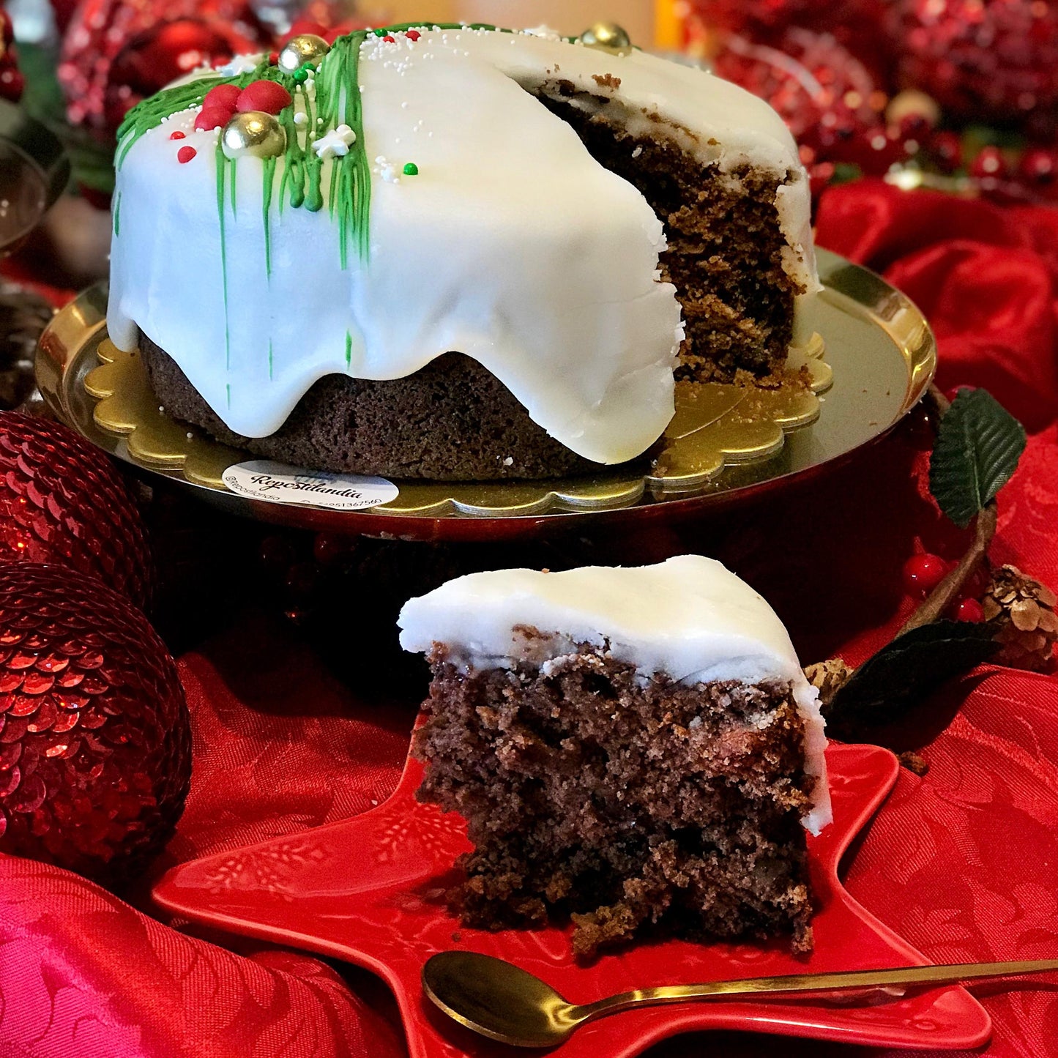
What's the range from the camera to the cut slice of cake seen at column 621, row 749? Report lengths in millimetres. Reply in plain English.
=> The cut slice of cake seen at column 621, row 749 appears at a camera distance of 386 mm.
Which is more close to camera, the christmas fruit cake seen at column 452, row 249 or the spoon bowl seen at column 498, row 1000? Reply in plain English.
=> From the camera's viewpoint, the closer of the christmas fruit cake seen at column 452, row 249 and the spoon bowl seen at column 498, row 1000 is the spoon bowl.
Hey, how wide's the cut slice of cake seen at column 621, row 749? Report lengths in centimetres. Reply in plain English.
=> Width-wise, the cut slice of cake seen at column 621, row 749 comes in at 8.6 cm.
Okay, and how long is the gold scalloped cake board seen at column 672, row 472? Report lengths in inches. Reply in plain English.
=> Lengthwise, the gold scalloped cake board seen at column 672, row 472 comes in at around 7.2 in.
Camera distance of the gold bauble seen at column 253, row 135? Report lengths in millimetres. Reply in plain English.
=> The camera is separated from the gold bauble seen at column 253, row 135 by 451 mm.
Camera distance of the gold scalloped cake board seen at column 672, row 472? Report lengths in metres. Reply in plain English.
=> The gold scalloped cake board seen at column 672, row 472 appears at a camera distance of 0.464 m.
